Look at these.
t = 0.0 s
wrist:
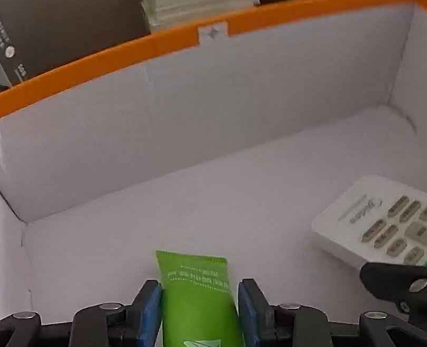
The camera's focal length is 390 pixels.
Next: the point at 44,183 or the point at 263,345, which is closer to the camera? point at 263,345
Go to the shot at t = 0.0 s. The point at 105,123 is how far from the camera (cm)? 21.0
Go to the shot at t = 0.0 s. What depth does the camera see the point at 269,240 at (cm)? 22.4
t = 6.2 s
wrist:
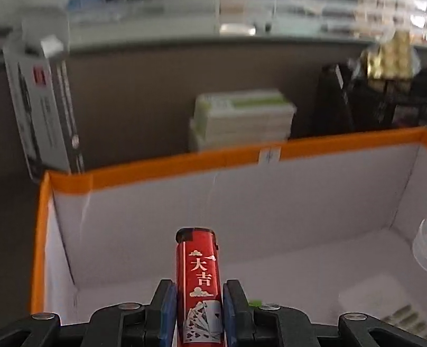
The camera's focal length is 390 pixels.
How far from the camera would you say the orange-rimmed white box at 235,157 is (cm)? 25.0
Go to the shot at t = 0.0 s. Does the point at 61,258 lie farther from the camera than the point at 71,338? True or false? True.
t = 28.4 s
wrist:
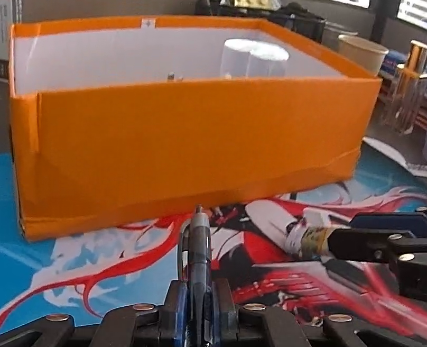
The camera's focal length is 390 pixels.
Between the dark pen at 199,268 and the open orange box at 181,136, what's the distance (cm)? 13.0
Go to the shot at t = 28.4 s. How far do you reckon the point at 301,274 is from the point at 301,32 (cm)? 42.9
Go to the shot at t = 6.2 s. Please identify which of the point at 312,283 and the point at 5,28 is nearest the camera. point at 312,283
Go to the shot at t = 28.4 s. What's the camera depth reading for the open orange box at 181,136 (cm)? 24.7
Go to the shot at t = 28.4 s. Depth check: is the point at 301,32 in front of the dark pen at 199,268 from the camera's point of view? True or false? False.
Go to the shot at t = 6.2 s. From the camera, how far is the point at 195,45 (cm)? 39.0
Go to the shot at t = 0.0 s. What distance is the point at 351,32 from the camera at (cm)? 22.0
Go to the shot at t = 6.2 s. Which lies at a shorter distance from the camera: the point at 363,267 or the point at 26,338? point at 26,338
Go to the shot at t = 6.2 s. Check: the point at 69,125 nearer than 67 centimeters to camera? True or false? True.
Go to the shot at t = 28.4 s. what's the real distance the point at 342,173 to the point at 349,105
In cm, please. 7.2
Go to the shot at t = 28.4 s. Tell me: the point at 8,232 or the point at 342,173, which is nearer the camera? point at 8,232
